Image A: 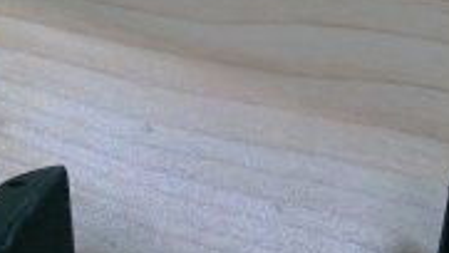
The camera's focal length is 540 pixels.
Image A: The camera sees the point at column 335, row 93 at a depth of 0.13 meters.
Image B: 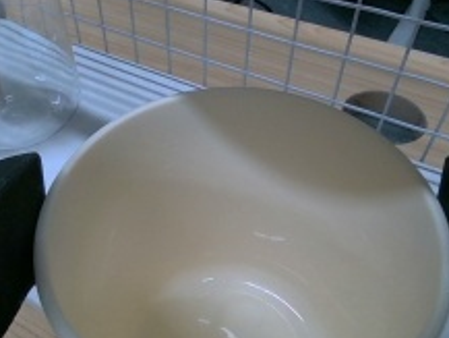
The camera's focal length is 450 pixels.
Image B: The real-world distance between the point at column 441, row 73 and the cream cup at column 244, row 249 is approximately 0.24 meters.
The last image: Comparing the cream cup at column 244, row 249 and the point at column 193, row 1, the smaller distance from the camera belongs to the cream cup at column 244, row 249.
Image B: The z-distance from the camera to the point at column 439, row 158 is 0.25 meters.
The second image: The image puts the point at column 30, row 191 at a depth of 0.09 meters.
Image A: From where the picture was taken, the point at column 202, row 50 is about 0.13 meters away.
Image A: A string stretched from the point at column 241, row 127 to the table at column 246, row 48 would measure 0.02 meters.
